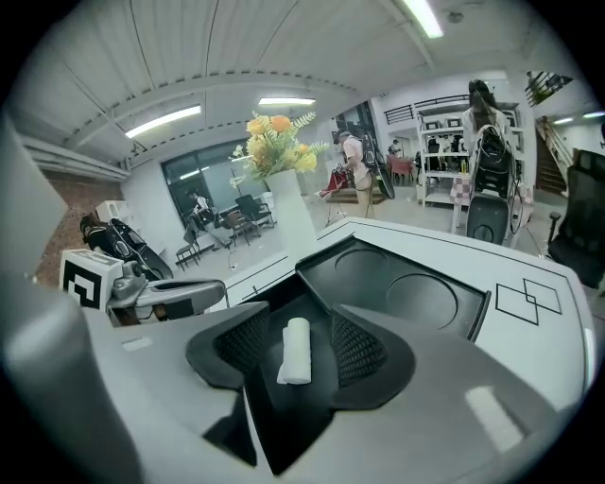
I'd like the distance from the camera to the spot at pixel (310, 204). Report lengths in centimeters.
approximately 423.8 cm
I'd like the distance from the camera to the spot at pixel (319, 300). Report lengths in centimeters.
approximately 17.7 cm
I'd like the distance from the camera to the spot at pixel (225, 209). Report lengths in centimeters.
approximately 368.1 cm
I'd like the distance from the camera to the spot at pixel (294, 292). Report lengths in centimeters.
approximately 25.0 cm
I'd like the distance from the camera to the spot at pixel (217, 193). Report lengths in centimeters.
approximately 351.4 cm
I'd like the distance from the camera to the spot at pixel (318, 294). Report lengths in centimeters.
approximately 18.4 cm
